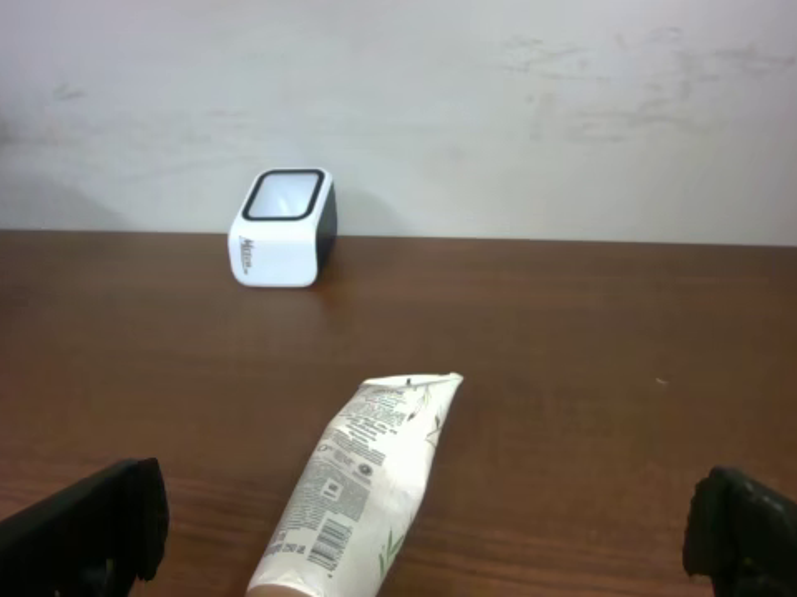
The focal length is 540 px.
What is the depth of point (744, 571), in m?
0.081
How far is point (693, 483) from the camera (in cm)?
30.7
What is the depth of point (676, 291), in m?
0.501
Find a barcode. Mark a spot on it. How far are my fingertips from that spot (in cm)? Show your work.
Where the fingertips would meet: pixel (417, 494), depth ~ 9.5 cm
Barcode: pixel (332, 538), depth ~ 23.7 cm
Ahead = object depth - fingertip depth = 23.7 - 9.5 = 14.2 cm
Right of the fingertips ~ -3.8 cm
Down from the fingertips ~ 7.2 cm
Total distance = sqrt(ahead**2 + right**2 + down**2) = sqrt(14.2**2 + (-3.8)**2 + 7.2**2) = 16.4 cm
